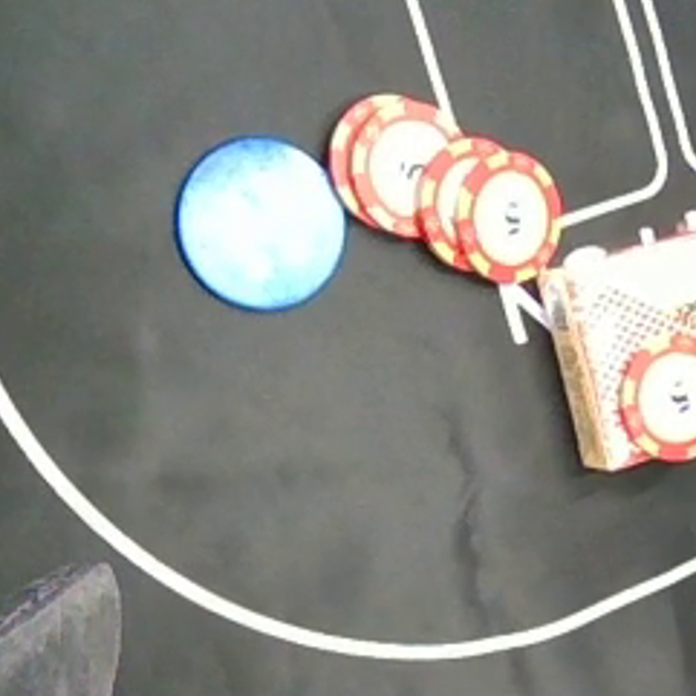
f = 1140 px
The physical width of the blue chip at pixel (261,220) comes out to 4.9 cm.
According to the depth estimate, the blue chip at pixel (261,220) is 32.8 cm from the camera.
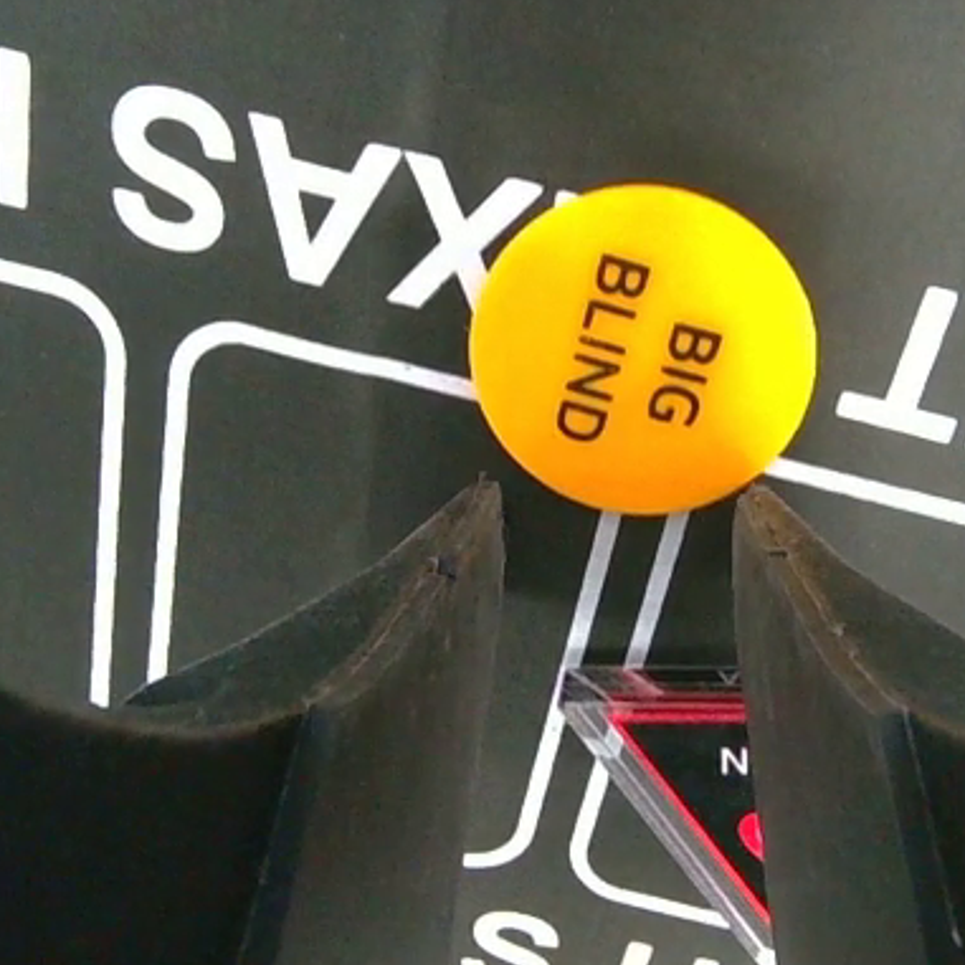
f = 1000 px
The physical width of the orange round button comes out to 4.9 cm.
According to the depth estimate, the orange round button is 13.8 cm from the camera.
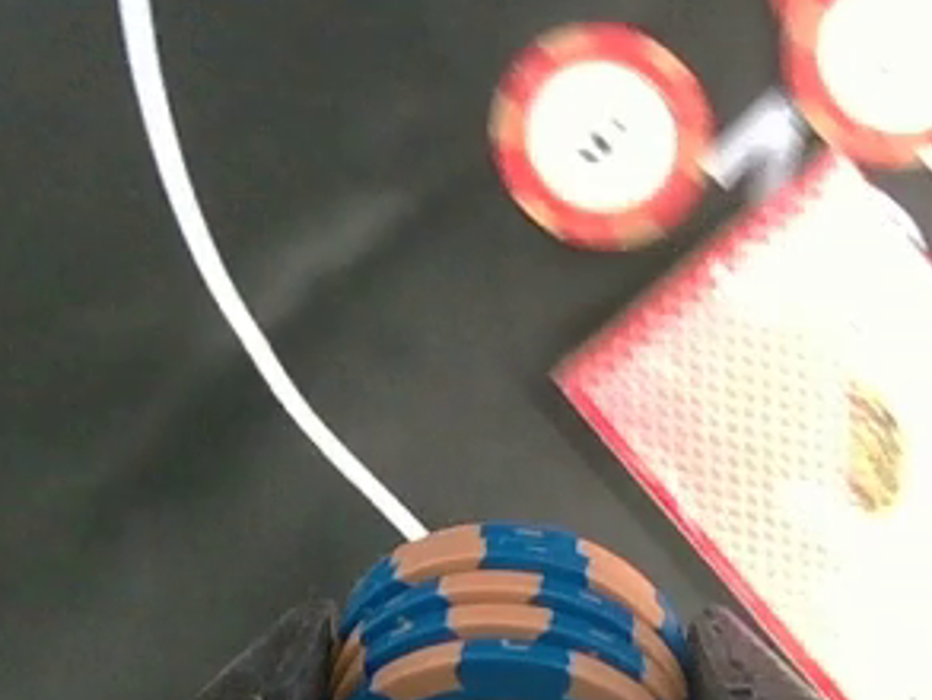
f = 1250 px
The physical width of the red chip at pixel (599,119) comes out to 4.3 cm.
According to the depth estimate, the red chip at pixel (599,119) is 23.4 cm from the camera.
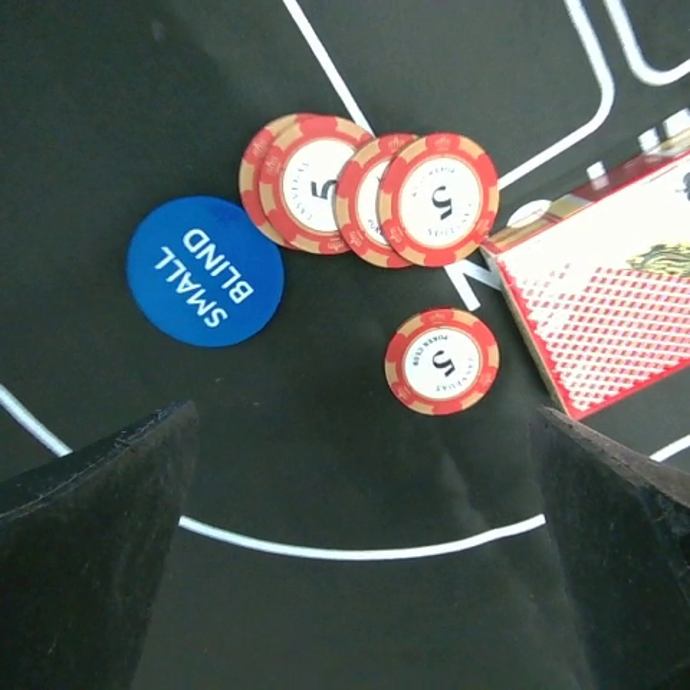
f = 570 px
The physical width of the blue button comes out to 4.9 cm.
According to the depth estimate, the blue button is 17.9 cm from the camera.
